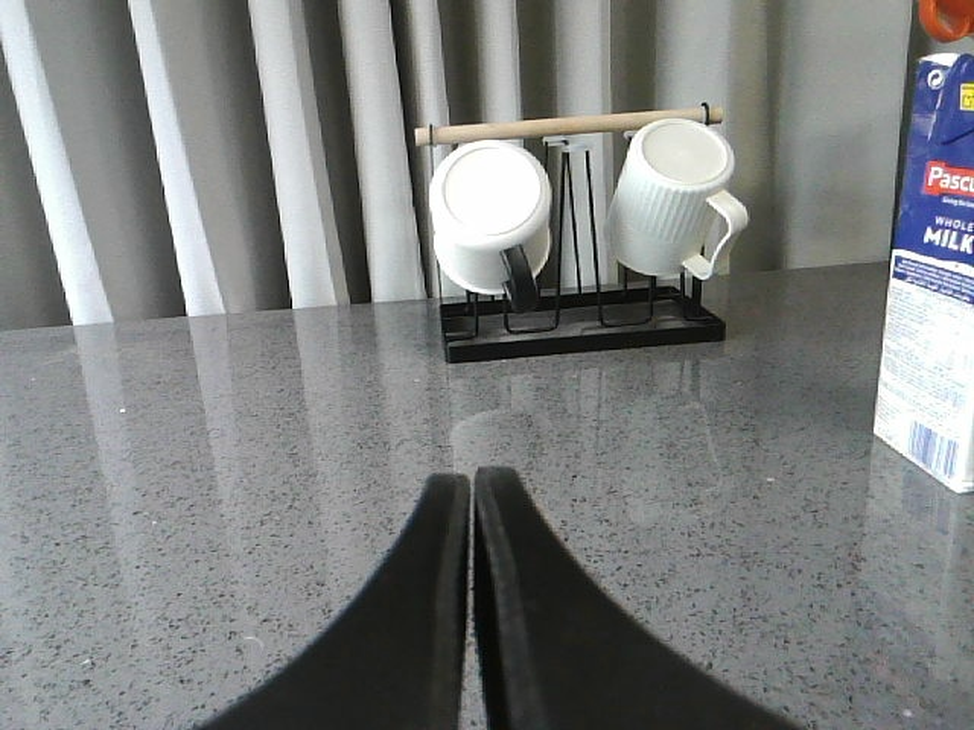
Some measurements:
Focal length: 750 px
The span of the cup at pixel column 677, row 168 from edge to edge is 4 in.
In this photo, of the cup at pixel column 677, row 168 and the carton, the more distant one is the cup.
